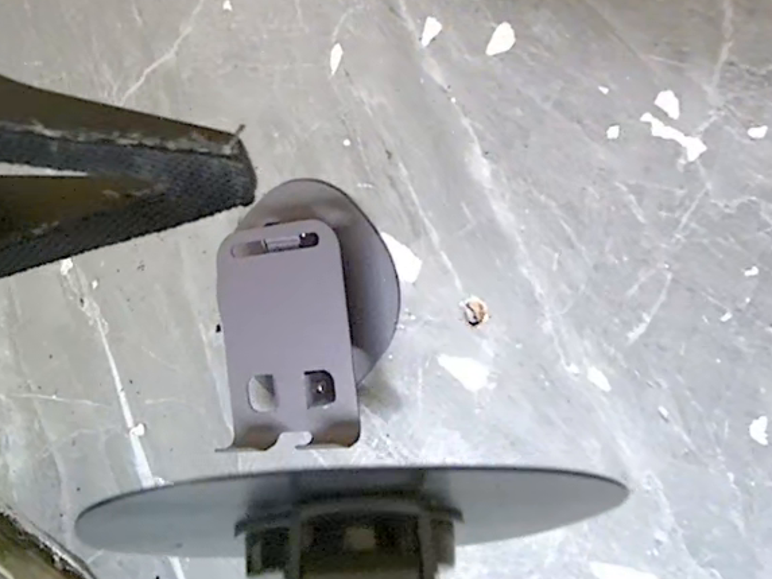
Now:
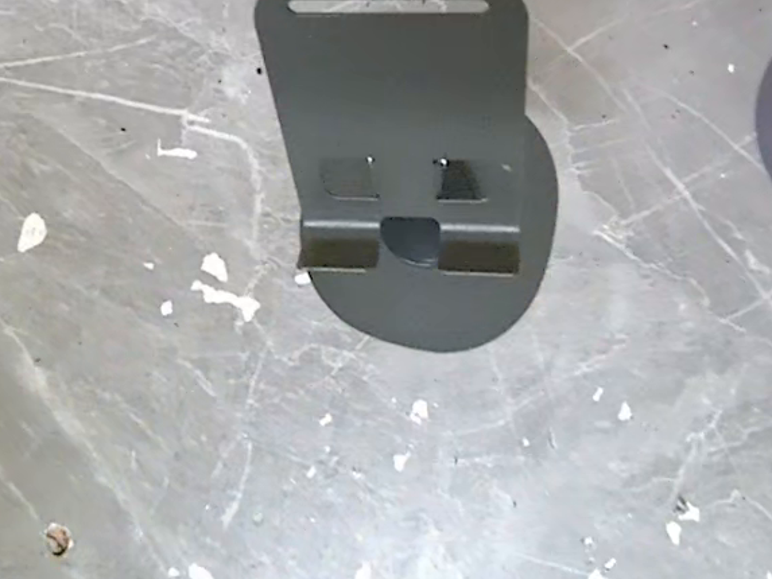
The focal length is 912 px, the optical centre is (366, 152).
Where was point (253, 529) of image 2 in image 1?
[657, 352]
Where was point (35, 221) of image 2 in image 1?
[506, 30]
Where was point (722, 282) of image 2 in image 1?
out of view
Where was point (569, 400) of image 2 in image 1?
out of view
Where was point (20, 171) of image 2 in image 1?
out of view
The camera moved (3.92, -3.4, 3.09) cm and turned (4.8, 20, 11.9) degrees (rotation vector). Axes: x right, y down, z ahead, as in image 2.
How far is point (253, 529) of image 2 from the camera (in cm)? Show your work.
Same point in image 1: (657, 352)
Lens distortion: small, but non-square pixels can throw off triangulation
Depth ≈ 30.1 cm
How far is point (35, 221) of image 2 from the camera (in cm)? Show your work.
Same point in image 1: (506, 30)
Lens distortion: small, but non-square pixels can throw off triangulation
Depth ≈ 31.7 cm
